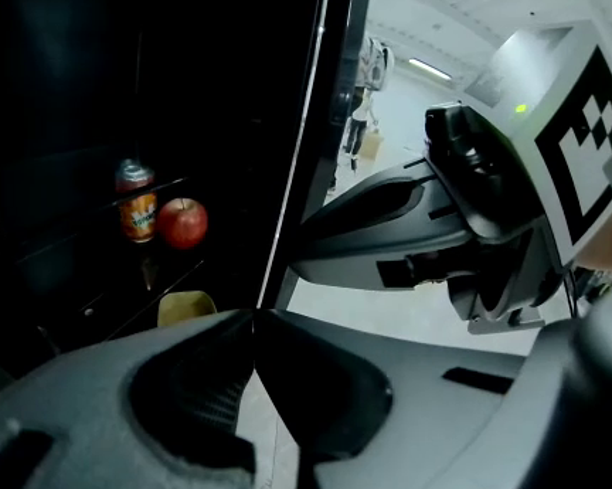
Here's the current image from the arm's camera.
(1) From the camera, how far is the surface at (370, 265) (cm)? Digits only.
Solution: 10.4
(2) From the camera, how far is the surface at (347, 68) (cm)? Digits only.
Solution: 21.9
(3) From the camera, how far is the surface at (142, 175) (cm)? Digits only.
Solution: 21.9
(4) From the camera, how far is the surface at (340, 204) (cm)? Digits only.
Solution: 14.5
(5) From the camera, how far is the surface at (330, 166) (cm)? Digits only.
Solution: 29.2
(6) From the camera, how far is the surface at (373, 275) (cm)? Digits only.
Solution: 10.8
